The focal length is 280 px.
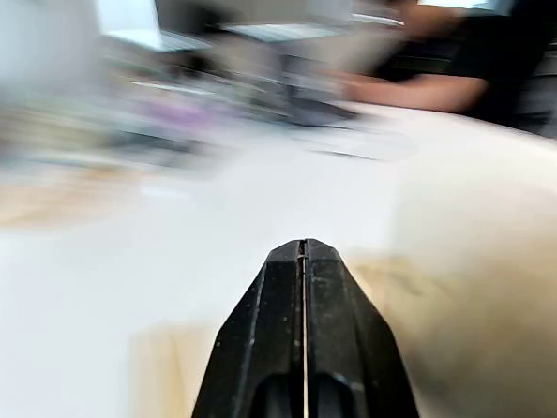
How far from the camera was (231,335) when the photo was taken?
0.058m

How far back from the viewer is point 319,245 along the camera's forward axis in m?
0.083

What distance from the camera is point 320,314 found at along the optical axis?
0.058 metres

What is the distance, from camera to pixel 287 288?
65 millimetres

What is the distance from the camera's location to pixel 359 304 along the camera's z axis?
6.1 centimetres

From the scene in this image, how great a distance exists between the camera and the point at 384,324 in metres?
0.057

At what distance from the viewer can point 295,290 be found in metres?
0.065

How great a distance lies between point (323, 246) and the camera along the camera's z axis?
82 millimetres
